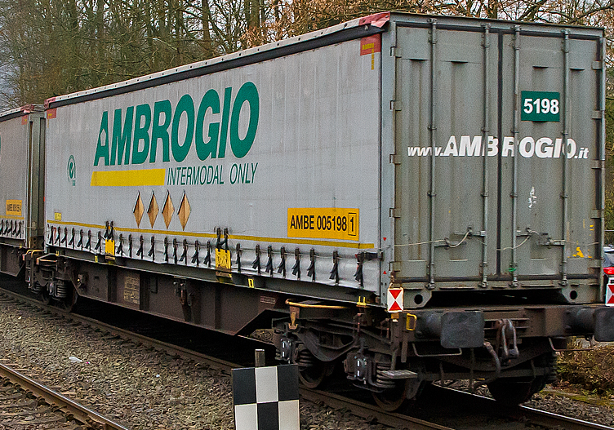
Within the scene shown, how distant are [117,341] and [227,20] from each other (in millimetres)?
12593

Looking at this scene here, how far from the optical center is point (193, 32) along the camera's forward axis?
24269 mm

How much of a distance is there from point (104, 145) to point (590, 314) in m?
8.42

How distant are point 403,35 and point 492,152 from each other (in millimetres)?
1379

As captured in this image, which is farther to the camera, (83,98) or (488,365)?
(83,98)

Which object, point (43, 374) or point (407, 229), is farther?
point (43, 374)

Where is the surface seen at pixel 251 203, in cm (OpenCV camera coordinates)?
(-63, -13, 979)

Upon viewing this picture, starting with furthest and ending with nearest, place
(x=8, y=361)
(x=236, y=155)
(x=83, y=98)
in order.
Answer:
1. (x=83, y=98)
2. (x=8, y=361)
3. (x=236, y=155)

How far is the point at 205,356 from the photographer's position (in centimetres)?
1171

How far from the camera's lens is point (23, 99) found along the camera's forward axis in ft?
103

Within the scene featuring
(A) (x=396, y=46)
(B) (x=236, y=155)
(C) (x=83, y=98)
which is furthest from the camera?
(C) (x=83, y=98)

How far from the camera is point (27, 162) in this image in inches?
676

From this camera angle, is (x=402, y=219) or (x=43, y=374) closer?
(x=402, y=219)

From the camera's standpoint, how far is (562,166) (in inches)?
328

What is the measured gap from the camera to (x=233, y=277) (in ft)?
33.3

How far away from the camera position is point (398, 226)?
7681 mm

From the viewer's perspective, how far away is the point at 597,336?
801 cm

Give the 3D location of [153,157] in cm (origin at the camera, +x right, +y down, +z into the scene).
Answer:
(-218, -81, 1217)

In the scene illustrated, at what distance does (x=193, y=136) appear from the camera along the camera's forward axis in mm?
11129

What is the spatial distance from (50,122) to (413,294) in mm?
10473

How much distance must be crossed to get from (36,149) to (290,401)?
10.9m

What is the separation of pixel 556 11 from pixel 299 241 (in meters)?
7.48

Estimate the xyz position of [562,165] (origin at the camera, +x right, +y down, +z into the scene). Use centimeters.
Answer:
(244, -47, 834)
